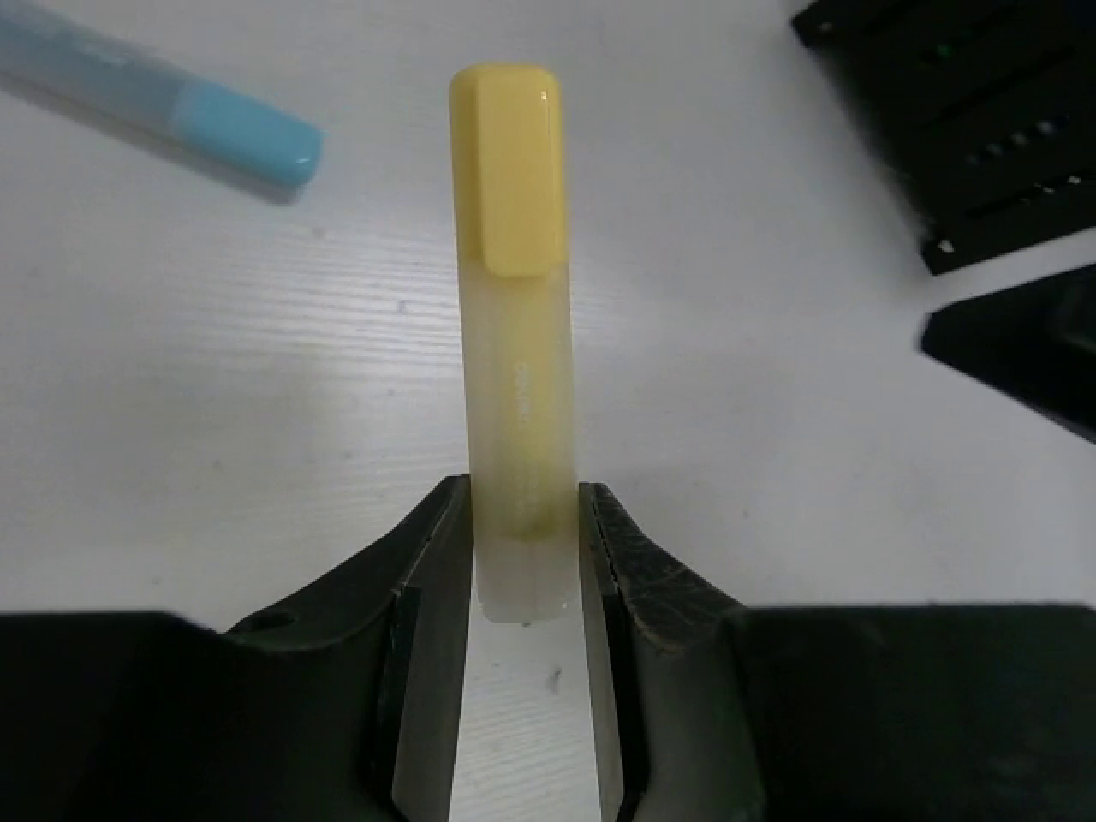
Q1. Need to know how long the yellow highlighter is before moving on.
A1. Somewhere around 115 mm.

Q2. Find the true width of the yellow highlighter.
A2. Approximately 22 mm.

